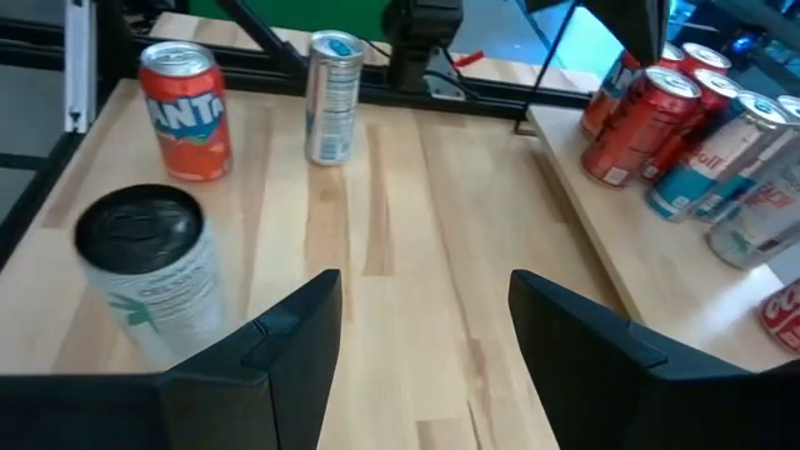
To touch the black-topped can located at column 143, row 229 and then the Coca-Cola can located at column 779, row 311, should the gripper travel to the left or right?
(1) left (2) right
(2) right

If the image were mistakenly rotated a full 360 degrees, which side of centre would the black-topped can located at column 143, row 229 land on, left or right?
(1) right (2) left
(2) left

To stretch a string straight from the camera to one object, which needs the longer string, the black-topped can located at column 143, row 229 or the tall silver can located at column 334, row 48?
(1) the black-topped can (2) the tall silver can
(2) the tall silver can

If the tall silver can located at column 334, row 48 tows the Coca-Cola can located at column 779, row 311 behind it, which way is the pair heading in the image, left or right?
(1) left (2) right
(1) left

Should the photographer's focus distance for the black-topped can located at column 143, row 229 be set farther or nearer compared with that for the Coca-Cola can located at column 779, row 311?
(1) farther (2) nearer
(2) nearer

